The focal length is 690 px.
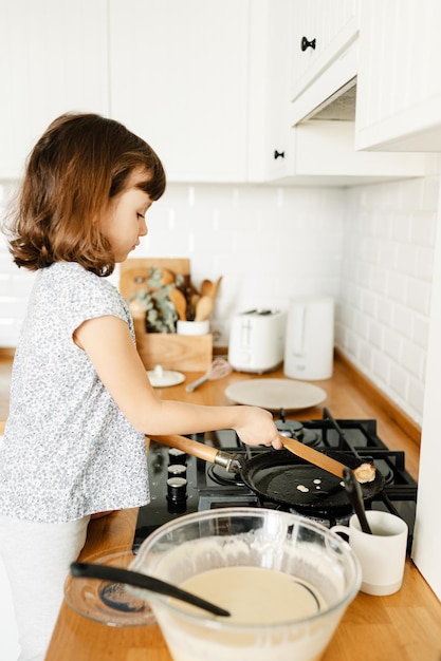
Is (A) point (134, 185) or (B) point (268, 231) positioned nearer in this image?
(A) point (134, 185)

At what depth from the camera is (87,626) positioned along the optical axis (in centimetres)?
86

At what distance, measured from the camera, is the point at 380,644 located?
0.83 metres

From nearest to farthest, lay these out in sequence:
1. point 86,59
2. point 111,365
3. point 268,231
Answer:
point 111,365
point 86,59
point 268,231

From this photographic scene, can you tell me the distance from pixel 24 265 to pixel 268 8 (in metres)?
1.19

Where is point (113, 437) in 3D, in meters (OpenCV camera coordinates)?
(-0.17, 0.17, 1.09)

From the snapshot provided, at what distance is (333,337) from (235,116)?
0.79 m

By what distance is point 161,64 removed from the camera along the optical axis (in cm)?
194

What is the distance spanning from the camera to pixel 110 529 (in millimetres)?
1136

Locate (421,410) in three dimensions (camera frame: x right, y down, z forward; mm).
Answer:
(467, 185, 1598)

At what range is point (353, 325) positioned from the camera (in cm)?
225

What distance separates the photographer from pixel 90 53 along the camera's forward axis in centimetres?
192

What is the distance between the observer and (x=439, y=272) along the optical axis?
3.11 feet

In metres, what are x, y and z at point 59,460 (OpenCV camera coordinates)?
(-0.24, 0.20, 1.05)

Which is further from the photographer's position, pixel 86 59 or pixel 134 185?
pixel 86 59

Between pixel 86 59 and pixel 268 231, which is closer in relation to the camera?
pixel 86 59

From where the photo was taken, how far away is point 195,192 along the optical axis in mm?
2379

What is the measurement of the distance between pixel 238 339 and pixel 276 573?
136 cm

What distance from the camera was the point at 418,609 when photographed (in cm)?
91

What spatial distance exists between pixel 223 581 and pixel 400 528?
29cm

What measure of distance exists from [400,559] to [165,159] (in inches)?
54.6

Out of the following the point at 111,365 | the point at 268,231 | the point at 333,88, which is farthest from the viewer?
the point at 268,231

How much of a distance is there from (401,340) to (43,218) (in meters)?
1.03
